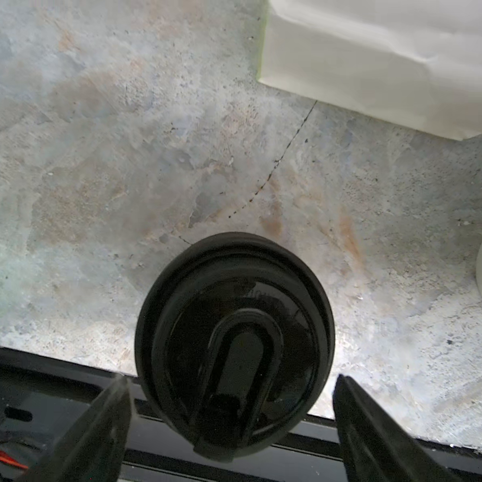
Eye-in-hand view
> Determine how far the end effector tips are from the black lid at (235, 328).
approximately 0.8 inches
